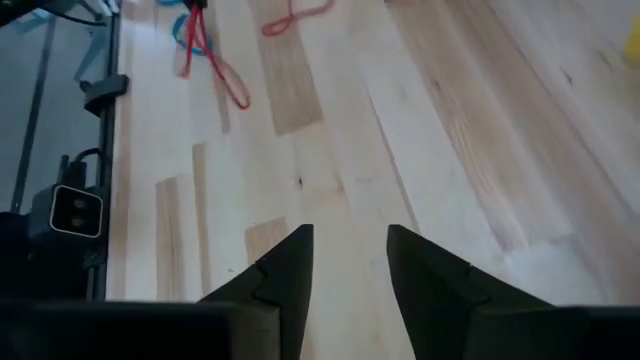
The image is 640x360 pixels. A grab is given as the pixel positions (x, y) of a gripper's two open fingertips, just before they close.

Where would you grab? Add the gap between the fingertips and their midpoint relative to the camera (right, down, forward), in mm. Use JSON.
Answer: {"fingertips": [[114, 67], [115, 111]], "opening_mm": 72, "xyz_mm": [-246, -112, 387]}

